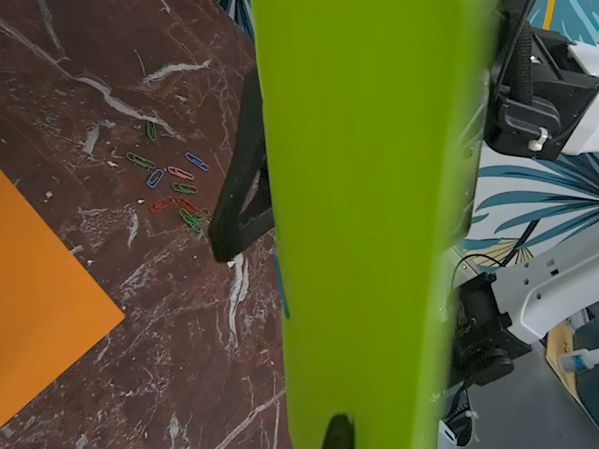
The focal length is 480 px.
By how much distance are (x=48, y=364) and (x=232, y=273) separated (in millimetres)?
176

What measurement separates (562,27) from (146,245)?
1.957 ft

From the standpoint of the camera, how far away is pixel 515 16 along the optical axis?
0.25 meters

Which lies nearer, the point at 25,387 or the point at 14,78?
the point at 25,387

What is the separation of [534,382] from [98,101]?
2.461 feet

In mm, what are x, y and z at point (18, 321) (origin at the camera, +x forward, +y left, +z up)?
(350, 181, -56)

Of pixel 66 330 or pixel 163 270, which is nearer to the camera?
pixel 66 330

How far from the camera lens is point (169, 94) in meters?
0.55

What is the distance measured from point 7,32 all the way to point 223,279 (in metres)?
0.28

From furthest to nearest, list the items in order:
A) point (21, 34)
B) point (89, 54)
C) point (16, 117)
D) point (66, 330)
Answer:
point (89, 54) → point (21, 34) → point (16, 117) → point (66, 330)

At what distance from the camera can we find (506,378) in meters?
0.74

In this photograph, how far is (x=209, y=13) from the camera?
2.249 ft

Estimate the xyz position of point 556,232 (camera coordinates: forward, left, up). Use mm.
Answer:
(794, -444, -11)

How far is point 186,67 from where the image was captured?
595 millimetres

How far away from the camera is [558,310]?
46.9 cm

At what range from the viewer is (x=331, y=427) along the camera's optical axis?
0.305ft

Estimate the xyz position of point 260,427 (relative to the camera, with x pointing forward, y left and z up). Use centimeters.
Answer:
(43.2, 2.9, -15.5)

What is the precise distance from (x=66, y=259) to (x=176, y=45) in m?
0.31

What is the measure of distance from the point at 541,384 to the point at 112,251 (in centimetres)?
72.1

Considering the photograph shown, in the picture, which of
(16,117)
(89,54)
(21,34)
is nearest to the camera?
(16,117)

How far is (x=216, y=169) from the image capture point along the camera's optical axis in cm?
54.3

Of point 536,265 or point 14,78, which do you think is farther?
point 536,265

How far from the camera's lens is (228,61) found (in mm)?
662
